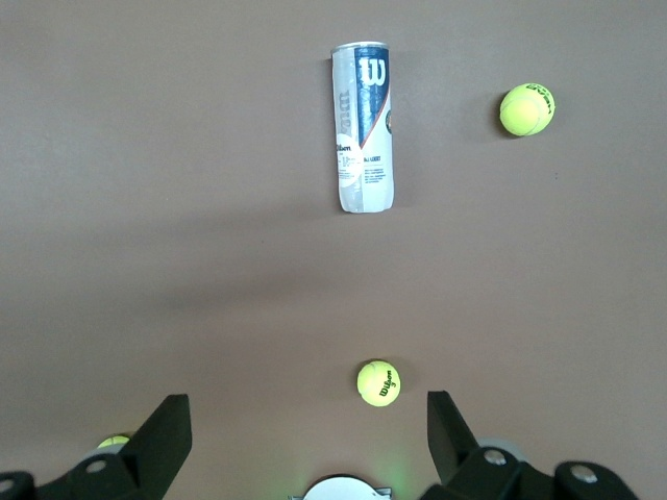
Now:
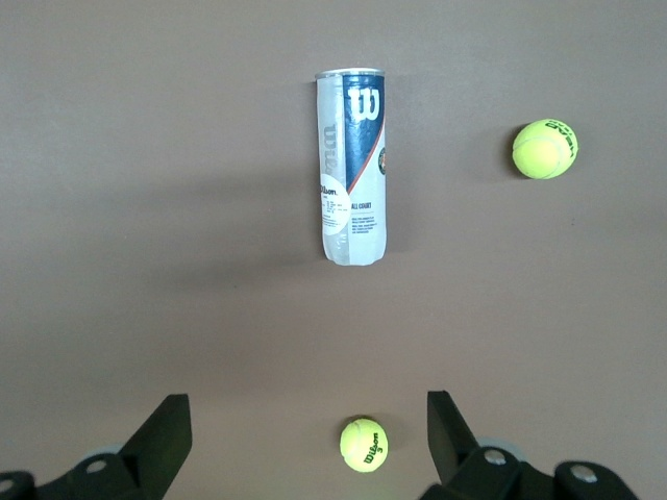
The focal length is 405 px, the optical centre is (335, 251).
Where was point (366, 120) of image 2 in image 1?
[374, 85]
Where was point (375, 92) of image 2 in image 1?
[381, 61]
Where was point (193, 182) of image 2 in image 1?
[226, 149]
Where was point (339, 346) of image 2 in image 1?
[354, 294]
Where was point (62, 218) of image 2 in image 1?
[112, 183]
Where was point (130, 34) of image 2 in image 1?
[173, 23]
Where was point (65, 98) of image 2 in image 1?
[117, 79]
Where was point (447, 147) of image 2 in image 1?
[444, 112]
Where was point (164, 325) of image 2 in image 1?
[199, 278]
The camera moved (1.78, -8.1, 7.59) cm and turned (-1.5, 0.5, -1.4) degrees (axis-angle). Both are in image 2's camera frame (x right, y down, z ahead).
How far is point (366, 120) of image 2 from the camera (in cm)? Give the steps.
Same point in image 1: (374, 85)
Lens distortion: small
Without the rotation = (374, 85) rotated by (1.5, -0.5, 1.4) degrees = (375, 74)
Parallax in y = 74 − 120 = -46 px
Pixels from centre = 74 − 251 = -177 px
Depth = (focal length × move down − pixels from centre × move ahead) / parallax = (405 × (-8.1) − (-177) × 7.59) / (-46) = (-3280.5 − (-1343.43)) / (-46) = -1937.07 / (-46) = 42.1 cm
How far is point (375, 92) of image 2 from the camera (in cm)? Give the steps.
Same point in image 1: (381, 61)
Lens distortion: small
Without the rotation = (381, 61) rotated by (1.5, -0.5, 1.4) degrees = (383, 49)
Parallax in y = 49 − 92 = -43 px
Pixels from centre = 49 − 251 = -202 px
Depth = (focal length × move down − pixels from centre × move ahead) / parallax = (405 × (-8.1) − (-202) × 7.59) / (-43) = (-3280.5 − (-1533.18)) / (-43) = -1747.32 / (-43) = 40.6 cm
